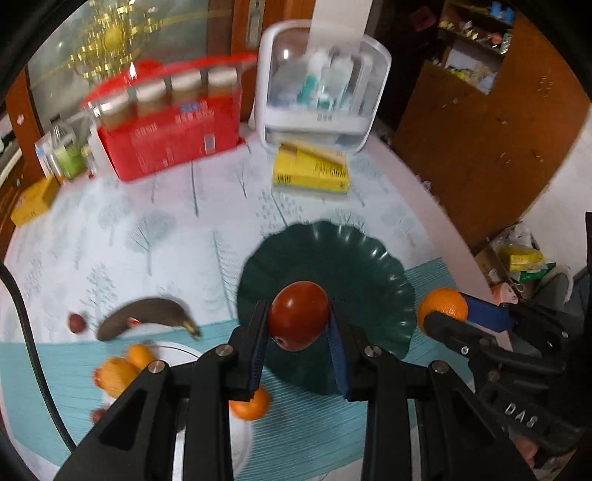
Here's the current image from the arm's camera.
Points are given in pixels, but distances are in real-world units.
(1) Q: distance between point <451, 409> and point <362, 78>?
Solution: 501 millimetres
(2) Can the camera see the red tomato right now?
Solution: Yep
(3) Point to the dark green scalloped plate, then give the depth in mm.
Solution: <333, 255>, 328 millimetres
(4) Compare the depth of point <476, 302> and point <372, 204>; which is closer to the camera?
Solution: Point <476, 302>
